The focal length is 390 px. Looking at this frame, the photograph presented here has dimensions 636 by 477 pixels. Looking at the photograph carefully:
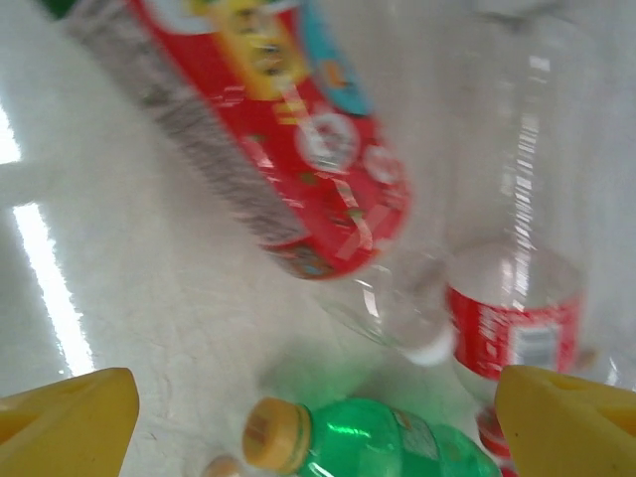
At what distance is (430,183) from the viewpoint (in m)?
0.198

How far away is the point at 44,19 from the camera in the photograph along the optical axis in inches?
5.00

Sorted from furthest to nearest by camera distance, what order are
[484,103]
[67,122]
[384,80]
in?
[484,103], [384,80], [67,122]

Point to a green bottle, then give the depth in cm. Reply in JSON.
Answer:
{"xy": [388, 447], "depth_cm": 18.7}

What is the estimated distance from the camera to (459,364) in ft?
0.706

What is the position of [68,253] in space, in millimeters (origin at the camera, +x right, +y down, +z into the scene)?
(-97, 6, 154)

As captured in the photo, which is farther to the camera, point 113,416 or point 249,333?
point 249,333

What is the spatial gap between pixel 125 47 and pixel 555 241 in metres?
0.252

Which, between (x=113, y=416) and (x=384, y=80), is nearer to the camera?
(x=113, y=416)

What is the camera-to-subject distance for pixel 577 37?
0.642 feet

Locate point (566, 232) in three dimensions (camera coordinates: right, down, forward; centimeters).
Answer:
(16.0, -0.5, 24.3)

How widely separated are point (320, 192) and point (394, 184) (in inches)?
1.10

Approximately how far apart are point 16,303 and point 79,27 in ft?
0.386

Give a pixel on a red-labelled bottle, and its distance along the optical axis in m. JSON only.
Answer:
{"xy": [288, 139], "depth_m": 0.105}

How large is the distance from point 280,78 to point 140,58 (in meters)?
0.033

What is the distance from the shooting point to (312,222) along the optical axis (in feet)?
0.389

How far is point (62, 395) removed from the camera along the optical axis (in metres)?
0.075

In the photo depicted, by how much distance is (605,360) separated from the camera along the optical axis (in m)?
0.310

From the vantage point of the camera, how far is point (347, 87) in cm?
11.2
